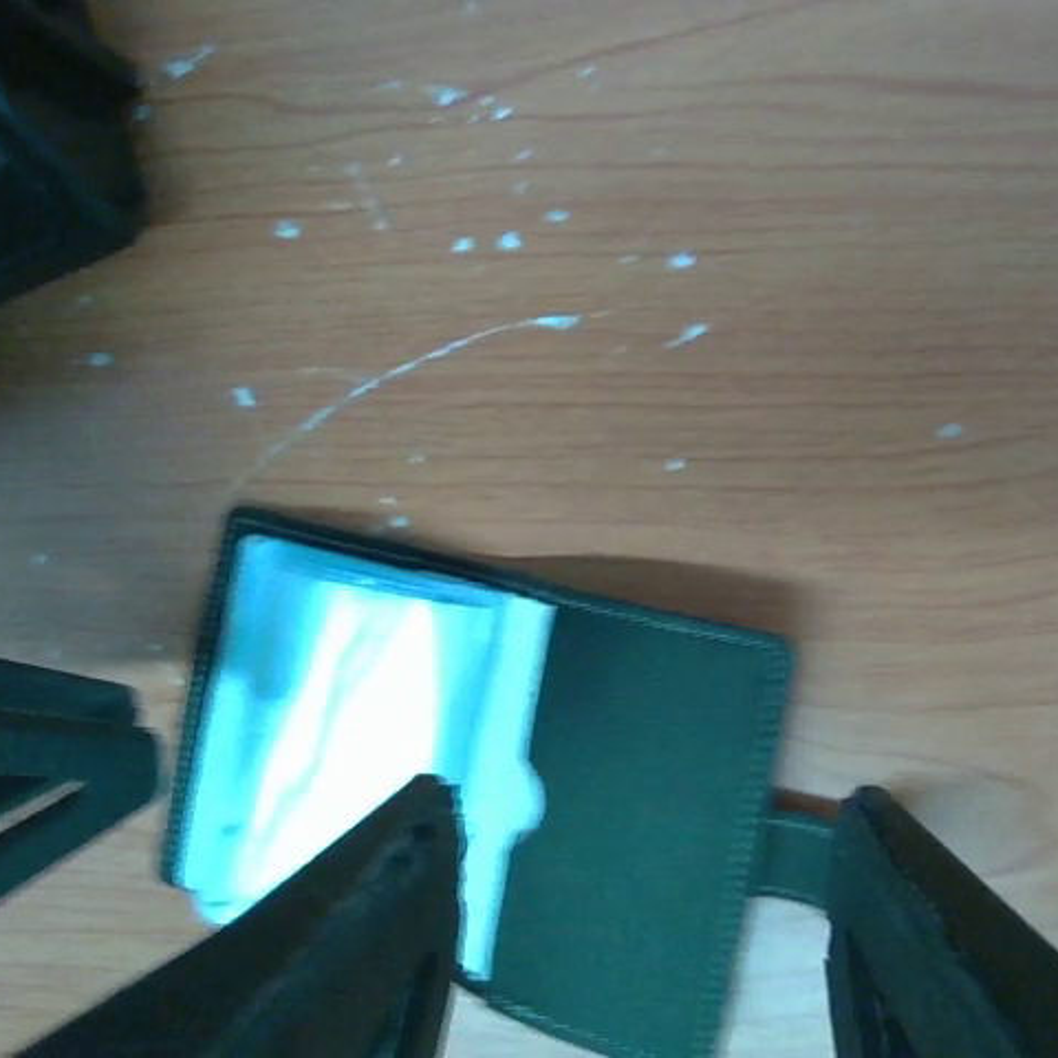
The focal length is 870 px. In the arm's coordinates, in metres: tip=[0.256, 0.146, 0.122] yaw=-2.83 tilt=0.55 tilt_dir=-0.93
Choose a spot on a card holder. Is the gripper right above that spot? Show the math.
Card holder: pixel (655, 710)
Where the gripper would land: (749, 681)
Error right in the picture ≈ -0.021 m
Error up in the picture ≈ -0.008 m
Picture right, in the arm's axes = (cos(yaw), sin(yaw)) = (cos(-2.83), sin(-2.83)) = (-0.952, -0.307)
Picture up, in the arm's axes = (-sin(yaw), cos(yaw)) = (0.307, -0.952)
Move = error right × picture right + error up × picture up = -0.021 × (-0.952, -0.307) + (-0.008) × (0.307, -0.952) = (0.018, 0.014) m
New position = tip + move = (0.256, 0.146) + (0.018, 0.014) = (0.274, 0.160) m
Length of the move = √(0.018² + 0.014²) = 0.023 m
Lined up (within 0.02 m)? 0.023 ≥ 0.02, so no
